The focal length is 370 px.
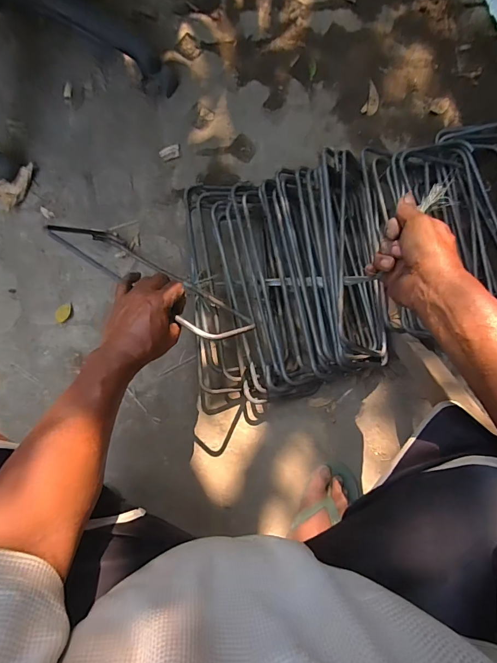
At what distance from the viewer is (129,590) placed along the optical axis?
29.8cm

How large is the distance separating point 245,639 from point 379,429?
52.5 cm

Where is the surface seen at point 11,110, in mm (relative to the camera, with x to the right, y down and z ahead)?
(-446, -412, 760)

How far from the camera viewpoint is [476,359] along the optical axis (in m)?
0.333

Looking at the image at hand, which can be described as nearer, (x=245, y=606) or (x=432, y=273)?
(x=245, y=606)

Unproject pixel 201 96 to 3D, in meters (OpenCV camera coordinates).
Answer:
(-0.088, -0.452, 0.766)

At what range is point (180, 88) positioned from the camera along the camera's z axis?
2.517 ft

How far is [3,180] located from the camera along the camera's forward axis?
0.734 metres

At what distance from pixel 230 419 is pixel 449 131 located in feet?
2.267

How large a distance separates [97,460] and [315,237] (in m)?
0.461

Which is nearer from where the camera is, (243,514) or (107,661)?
(107,661)

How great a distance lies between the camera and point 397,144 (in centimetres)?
75.5

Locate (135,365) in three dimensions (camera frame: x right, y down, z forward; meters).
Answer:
(-0.136, 0.043, 0.456)

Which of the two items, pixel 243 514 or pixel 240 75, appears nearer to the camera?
pixel 243 514

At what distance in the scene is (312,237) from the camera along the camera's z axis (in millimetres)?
625

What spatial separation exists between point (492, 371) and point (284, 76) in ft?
2.351

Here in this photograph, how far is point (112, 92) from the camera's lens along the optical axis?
0.769 m

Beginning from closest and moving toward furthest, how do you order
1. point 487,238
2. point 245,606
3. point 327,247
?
point 245,606
point 327,247
point 487,238

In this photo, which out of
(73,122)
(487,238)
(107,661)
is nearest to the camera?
(107,661)

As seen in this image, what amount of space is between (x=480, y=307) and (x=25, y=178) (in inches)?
31.09

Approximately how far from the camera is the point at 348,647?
212mm

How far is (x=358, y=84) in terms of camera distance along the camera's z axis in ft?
2.522

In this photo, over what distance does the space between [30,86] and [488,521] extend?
1002 millimetres
